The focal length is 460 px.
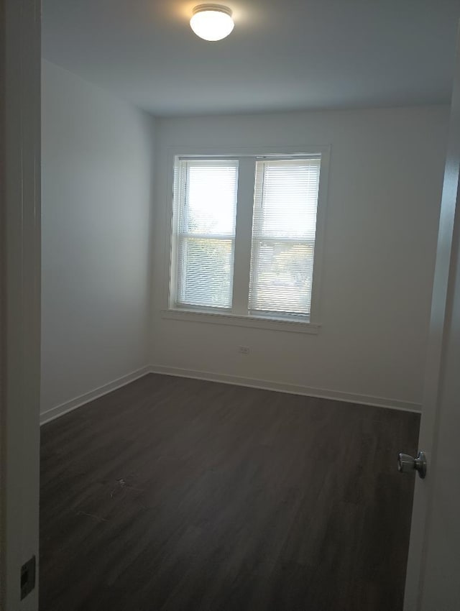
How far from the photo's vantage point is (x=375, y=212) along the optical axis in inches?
177

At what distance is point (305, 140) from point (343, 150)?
391mm

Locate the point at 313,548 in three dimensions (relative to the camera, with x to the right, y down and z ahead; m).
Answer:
(0.43, 1.26, 2.39)

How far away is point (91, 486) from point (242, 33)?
299 cm

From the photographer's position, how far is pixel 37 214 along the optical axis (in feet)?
2.66

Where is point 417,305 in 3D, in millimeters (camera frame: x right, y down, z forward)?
(1802, 3, 4434)

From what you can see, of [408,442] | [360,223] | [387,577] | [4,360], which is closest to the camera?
[4,360]

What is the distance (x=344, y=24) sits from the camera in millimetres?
2713

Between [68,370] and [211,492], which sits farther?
[68,370]

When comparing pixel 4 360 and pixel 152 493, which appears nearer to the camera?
pixel 4 360

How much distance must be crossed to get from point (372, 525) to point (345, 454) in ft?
3.01

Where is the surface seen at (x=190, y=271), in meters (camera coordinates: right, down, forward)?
(-0.46, -0.39, 5.32)

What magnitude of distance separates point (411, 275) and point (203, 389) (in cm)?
240

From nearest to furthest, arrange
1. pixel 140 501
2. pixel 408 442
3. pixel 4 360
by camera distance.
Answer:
1. pixel 4 360
2. pixel 140 501
3. pixel 408 442

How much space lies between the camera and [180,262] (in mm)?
5336

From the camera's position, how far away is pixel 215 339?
5.20m

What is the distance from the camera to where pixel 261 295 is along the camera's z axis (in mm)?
5062

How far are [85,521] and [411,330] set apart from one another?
3354 millimetres

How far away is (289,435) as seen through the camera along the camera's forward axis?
3.82 metres

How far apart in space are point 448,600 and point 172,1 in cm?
288

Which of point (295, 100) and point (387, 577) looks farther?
point (295, 100)

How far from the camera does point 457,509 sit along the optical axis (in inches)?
33.6

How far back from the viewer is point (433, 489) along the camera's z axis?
3.51 feet
